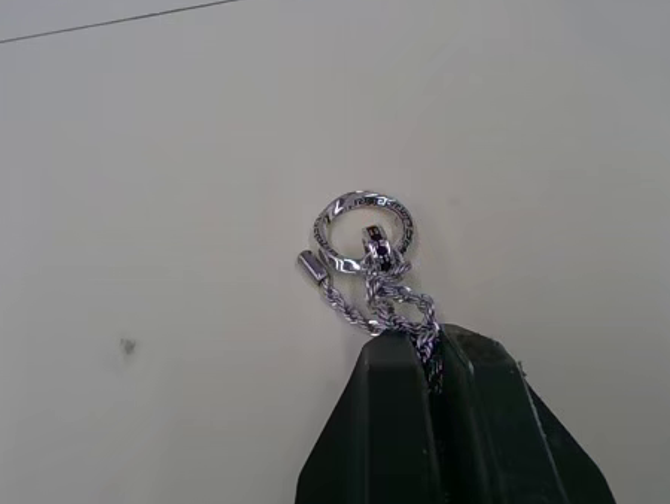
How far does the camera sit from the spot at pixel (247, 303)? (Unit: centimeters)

I'd estimate 11.4 centimeters.

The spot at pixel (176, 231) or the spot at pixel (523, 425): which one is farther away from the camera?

The spot at pixel (176, 231) is farther.

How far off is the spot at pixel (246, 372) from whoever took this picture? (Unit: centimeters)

Looks like 10.6 centimeters.

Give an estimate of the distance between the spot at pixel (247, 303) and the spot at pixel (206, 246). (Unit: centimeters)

Around 1.7 centimeters.

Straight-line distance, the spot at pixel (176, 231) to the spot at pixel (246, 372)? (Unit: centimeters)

It comes to 3.6 centimeters.

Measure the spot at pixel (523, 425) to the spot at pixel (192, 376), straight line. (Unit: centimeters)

6.4 centimeters or so.

